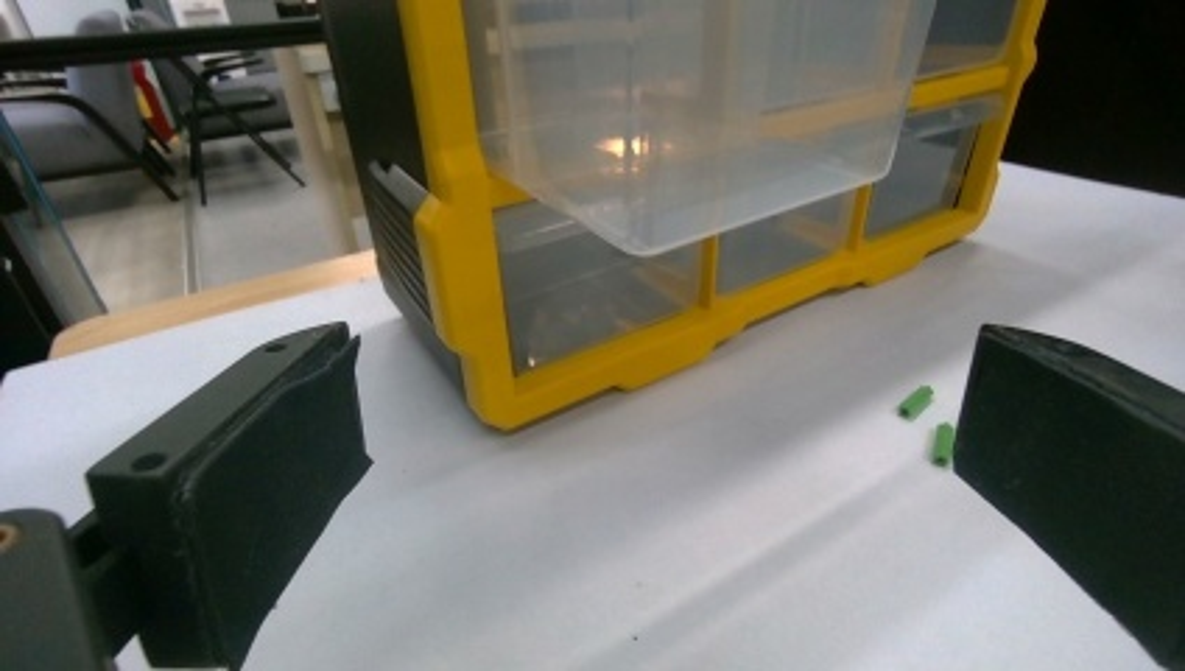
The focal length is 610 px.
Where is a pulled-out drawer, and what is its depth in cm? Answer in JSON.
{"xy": [686, 116], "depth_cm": 16.9}
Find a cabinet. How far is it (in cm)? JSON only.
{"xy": [462, 267], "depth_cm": 22.6}
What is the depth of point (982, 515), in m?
0.237
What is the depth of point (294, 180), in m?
2.767
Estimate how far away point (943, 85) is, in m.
0.344
